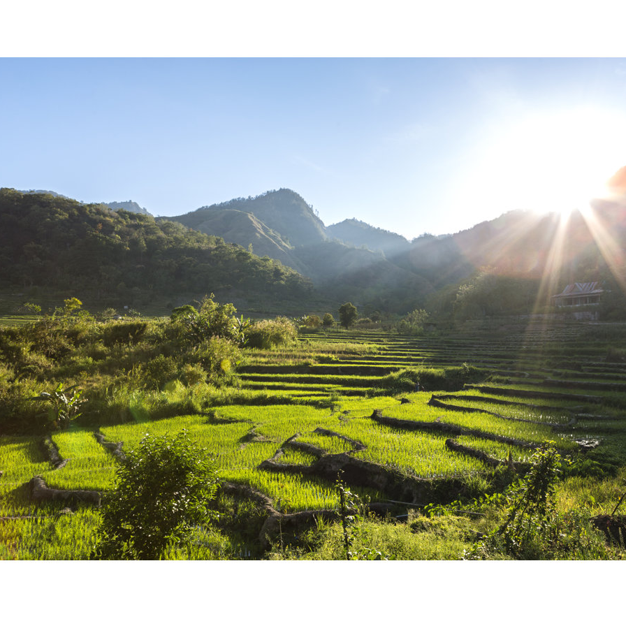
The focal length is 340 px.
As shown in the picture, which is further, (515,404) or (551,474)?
(515,404)

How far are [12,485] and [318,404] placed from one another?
353 inches

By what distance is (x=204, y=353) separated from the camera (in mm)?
18935

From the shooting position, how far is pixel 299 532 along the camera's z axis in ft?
17.0

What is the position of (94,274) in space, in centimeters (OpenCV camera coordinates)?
(-4875, -871, 7930)

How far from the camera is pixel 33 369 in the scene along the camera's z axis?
15624 millimetres

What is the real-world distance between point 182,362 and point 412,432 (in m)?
12.8

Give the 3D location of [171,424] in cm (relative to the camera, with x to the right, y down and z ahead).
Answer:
(-459, 366, 1145)

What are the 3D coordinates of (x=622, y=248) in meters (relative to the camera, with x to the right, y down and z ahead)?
(47.57, -9.89, 48.67)

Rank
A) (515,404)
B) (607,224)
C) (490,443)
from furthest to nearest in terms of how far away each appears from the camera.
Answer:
(607,224) → (515,404) → (490,443)

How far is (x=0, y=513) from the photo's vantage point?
5911 millimetres

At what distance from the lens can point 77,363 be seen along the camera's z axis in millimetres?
16897

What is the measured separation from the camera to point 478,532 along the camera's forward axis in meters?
4.38

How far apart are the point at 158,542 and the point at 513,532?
4305 millimetres

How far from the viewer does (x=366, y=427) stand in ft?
31.4

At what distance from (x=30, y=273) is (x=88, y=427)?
3068 inches

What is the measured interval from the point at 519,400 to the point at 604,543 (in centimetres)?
932

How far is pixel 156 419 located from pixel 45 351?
9.25m

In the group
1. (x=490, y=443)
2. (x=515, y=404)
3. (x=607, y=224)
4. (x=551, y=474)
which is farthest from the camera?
(x=607, y=224)

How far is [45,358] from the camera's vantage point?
16.7 m

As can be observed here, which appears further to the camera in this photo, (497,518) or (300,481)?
(300,481)

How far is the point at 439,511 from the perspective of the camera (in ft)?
17.3

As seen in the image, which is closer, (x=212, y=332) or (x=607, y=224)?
(x=212, y=332)
